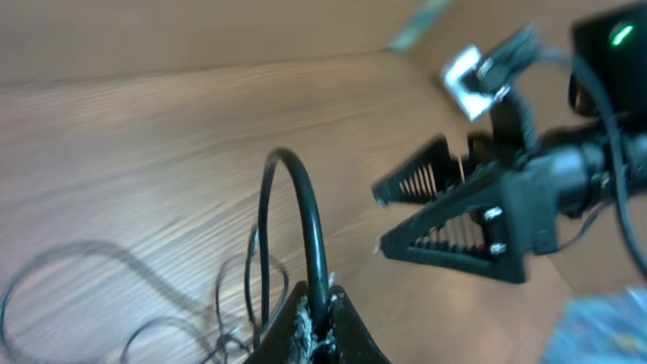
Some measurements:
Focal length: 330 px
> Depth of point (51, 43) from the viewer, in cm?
42.2
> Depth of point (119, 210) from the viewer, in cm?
43.2
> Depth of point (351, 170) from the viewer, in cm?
66.2
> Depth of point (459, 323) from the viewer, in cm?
61.3
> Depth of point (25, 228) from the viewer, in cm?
37.8
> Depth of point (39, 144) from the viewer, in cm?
42.5
